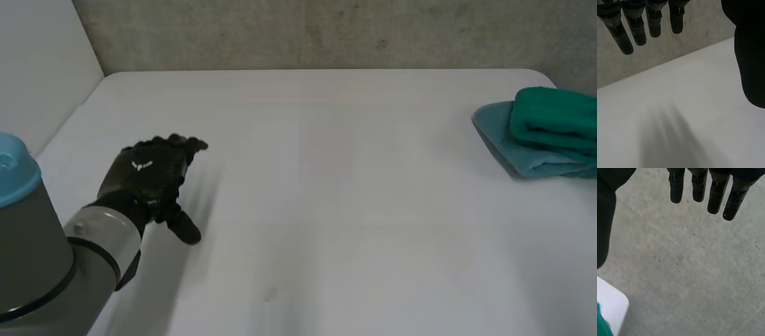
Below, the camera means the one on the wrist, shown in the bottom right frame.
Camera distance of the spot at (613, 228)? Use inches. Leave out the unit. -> 20.4
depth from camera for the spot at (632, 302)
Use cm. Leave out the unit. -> 59.3
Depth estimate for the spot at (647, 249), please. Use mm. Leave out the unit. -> 557
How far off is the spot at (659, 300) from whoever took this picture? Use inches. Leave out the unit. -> 24.0
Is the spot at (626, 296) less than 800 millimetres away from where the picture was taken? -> yes
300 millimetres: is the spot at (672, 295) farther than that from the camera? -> yes
